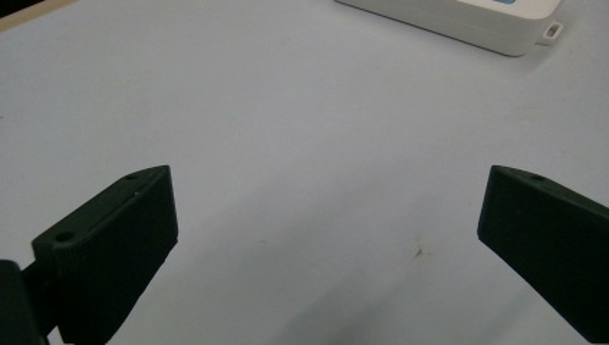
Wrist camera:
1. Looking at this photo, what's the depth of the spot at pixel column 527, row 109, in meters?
About 0.186 m.
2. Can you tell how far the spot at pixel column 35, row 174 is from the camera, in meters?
About 0.207 m.
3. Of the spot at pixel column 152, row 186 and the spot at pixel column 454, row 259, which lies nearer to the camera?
The spot at pixel column 152, row 186.
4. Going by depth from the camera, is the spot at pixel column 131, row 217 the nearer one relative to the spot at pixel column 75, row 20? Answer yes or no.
Yes.
